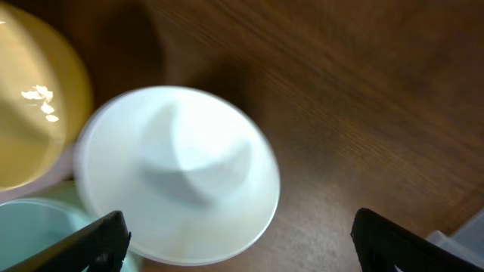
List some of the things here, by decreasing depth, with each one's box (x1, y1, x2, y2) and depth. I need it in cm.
white bowl: [74, 86, 280, 265]; 19.7 cm
yellow cup: [0, 3, 92, 191]; 18.1 cm

